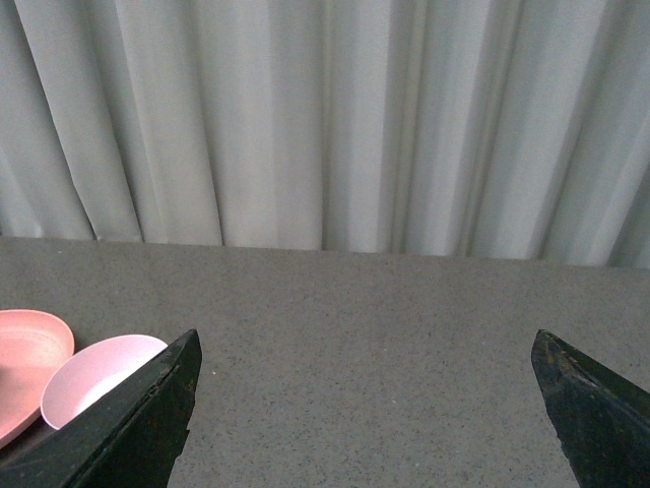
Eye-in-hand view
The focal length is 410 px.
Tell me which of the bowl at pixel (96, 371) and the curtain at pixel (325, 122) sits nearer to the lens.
the bowl
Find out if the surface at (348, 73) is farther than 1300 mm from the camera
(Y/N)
N
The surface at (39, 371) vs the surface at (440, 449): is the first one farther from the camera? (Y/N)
Y
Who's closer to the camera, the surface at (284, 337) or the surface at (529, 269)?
the surface at (284, 337)
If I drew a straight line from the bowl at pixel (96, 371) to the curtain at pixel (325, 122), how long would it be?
454 mm
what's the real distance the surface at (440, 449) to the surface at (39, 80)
709 mm
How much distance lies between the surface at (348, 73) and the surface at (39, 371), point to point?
547 mm
